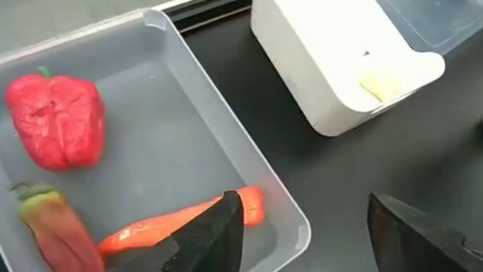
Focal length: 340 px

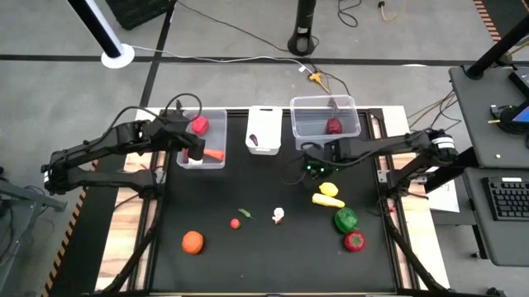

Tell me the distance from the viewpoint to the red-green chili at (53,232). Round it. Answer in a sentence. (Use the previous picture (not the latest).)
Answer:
The camera is 26 centimeters from the red-green chili at (53,232).
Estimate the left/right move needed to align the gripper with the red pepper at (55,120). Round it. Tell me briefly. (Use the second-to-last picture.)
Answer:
Roughly 18 centimeters left for the red pepper at (55,120).
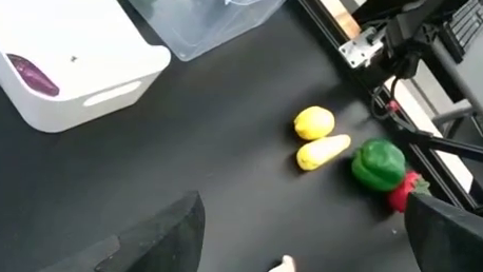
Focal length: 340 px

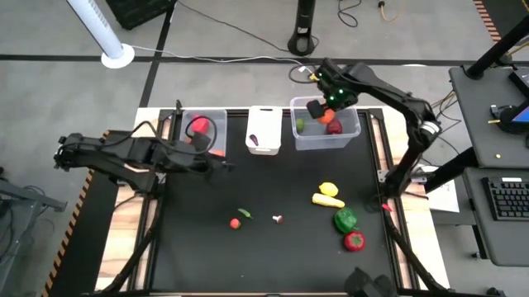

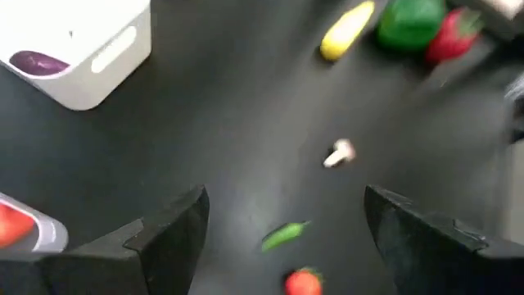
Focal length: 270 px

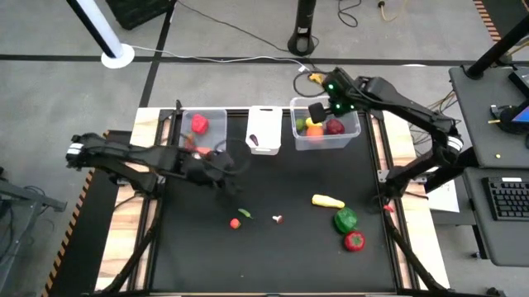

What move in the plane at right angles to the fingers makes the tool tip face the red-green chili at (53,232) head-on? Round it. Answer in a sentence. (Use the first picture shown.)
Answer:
Shift 18 centimeters left and 9 centimeters down.
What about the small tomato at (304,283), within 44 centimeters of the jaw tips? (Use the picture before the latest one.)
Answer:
Yes
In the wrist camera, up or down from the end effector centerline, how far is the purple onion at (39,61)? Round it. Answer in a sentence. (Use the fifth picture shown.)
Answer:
Offset is 5 centimeters up.
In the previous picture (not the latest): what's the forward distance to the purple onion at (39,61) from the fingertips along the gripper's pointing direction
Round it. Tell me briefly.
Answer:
Roughly 19 centimeters.
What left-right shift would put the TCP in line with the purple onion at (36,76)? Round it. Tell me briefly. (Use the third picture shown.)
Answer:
Maybe 25 centimeters left.
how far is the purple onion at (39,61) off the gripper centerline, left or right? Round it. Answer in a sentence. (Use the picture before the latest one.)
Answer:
That's 24 centimeters left.
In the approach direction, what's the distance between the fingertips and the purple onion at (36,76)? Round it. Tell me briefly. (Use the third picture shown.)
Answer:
About 24 centimeters along the axis.
